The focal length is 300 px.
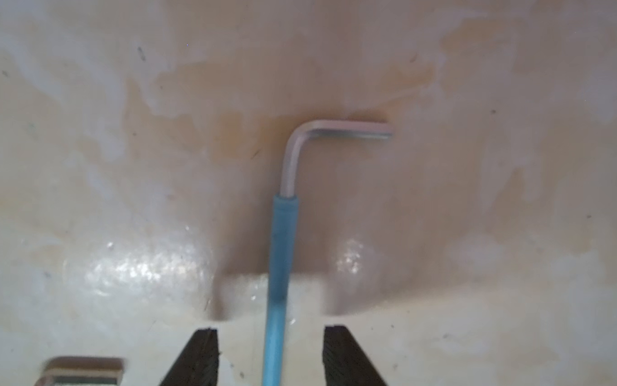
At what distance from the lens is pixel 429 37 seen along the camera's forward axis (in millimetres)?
83

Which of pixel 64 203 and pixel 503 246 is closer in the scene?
pixel 64 203

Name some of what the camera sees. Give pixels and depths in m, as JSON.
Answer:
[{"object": "blue hex key", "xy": [279, 241], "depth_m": 0.094}]

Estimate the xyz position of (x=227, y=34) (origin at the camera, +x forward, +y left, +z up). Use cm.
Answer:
(7.4, 2.1, 3.7)

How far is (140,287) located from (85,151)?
1.74 inches

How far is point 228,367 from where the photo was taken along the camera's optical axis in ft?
0.368

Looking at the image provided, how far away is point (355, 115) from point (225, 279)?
0.205ft

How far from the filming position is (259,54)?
0.077m

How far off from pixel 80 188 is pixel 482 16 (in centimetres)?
11.8

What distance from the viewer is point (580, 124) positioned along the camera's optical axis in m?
0.098

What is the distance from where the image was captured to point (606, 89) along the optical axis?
0.095 m

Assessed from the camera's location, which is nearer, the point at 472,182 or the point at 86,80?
the point at 86,80

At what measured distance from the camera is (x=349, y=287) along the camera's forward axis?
0.107m

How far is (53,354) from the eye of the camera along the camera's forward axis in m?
0.099

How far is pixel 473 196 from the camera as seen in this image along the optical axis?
0.331 feet

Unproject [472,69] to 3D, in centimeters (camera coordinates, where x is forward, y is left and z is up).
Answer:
(8.7, -4.3, 3.1)

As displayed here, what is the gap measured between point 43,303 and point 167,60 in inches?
3.42

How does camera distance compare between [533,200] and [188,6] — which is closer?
[188,6]
